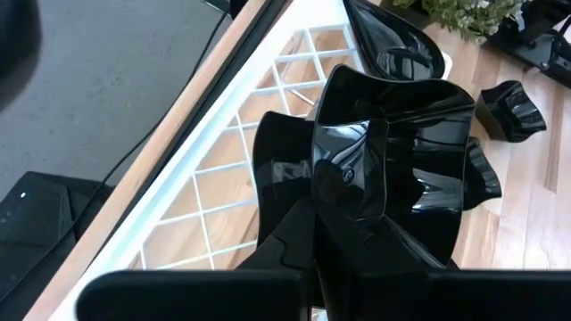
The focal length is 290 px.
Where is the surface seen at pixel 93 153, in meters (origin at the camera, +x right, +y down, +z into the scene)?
(-0.731, -0.037, 1.079)

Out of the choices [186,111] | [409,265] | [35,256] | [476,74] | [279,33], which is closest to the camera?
[409,265]

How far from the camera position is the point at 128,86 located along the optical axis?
1170 millimetres

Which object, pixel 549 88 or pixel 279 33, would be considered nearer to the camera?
pixel 279 33

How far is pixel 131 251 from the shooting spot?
0.161 m

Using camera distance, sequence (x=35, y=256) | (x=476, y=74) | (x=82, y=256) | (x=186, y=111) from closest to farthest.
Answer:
(x=82, y=256), (x=186, y=111), (x=476, y=74), (x=35, y=256)

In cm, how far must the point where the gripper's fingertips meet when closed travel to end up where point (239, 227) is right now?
22.0

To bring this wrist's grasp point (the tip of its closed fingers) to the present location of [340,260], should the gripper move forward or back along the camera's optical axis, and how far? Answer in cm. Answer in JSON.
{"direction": "back", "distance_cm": 4.0}

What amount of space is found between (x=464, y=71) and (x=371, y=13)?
322mm

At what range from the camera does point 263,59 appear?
204mm

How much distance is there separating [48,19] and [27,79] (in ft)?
0.908

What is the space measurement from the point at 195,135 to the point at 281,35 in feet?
0.322

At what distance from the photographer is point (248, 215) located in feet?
1.049

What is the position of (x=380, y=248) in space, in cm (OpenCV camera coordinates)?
(2.2, 2.0, 6.8)

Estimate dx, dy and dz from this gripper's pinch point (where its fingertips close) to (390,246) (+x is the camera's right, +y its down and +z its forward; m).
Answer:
(0.014, 0.001, -0.041)

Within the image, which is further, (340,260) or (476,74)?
(476,74)

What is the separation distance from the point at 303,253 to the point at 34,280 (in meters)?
0.719

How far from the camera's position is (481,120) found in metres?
0.429

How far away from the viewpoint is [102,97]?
113.5 centimetres

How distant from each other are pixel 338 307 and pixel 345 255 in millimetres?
18

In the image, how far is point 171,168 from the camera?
0.172m

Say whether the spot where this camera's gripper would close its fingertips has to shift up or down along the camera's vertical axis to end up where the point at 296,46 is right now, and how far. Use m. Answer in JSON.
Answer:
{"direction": "up", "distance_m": 0.108}

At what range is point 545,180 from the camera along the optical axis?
0.431 metres

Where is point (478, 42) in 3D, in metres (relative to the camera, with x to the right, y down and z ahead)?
(0.320, -0.203, 0.479)

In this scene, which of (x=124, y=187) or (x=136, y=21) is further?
(x=136, y=21)

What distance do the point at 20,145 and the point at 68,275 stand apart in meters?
1.082

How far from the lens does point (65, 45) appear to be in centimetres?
114.8
